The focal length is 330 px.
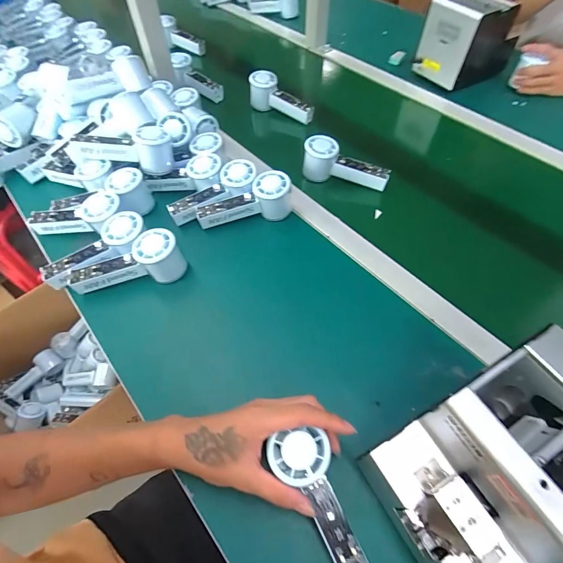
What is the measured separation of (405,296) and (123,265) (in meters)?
0.392

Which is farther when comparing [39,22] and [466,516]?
[39,22]

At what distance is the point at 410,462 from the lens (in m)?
0.279

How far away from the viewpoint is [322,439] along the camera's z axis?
12.14 inches

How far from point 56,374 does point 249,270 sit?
776 mm

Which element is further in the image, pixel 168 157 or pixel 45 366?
pixel 45 366

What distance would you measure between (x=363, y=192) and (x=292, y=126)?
0.261 metres

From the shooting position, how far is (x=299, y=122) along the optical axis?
70.7 centimetres

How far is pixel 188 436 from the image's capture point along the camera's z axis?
31.2 centimetres

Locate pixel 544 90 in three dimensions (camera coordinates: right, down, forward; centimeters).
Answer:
(55.9, -40.6, 70.3)

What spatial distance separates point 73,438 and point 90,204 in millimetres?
329

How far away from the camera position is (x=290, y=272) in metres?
0.523

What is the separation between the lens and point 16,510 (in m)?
0.327

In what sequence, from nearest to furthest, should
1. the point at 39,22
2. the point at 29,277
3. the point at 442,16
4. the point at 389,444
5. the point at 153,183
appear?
1. the point at 389,444
2. the point at 153,183
3. the point at 442,16
4. the point at 39,22
5. the point at 29,277

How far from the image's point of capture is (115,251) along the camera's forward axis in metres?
0.464

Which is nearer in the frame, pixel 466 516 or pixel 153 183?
pixel 466 516

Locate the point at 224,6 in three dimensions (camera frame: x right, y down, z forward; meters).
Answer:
(-0.188, -0.905, 1.087)

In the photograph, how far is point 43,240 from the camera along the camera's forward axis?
533 mm

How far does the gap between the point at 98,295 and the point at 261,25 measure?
40.25 inches

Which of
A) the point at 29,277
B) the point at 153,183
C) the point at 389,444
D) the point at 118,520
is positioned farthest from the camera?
the point at 29,277

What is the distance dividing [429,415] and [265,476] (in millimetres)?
155

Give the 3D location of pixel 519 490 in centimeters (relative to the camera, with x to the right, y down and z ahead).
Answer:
(15.5, 13.6, 21.5)

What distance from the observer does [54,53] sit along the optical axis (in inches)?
33.26
